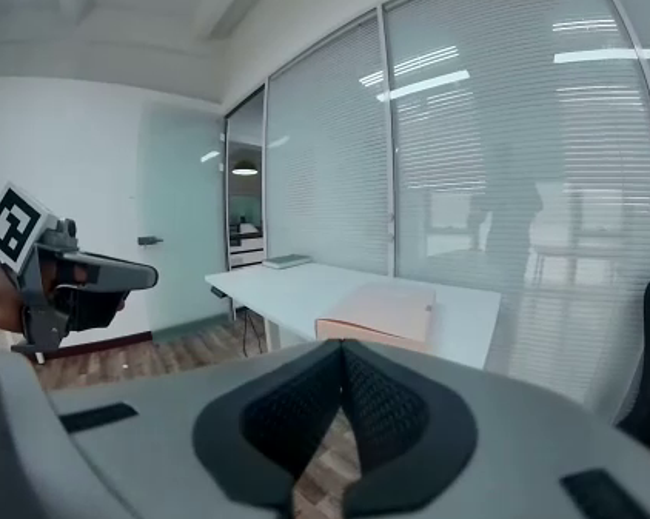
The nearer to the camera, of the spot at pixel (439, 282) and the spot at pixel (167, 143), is the spot at pixel (439, 282).
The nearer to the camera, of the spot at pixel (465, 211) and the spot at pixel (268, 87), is the spot at pixel (465, 211).
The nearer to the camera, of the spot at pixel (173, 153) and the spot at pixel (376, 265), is the spot at pixel (376, 265).
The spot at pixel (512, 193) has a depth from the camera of 0.68 metres.
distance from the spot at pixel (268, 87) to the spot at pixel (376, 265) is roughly 1.70 metres
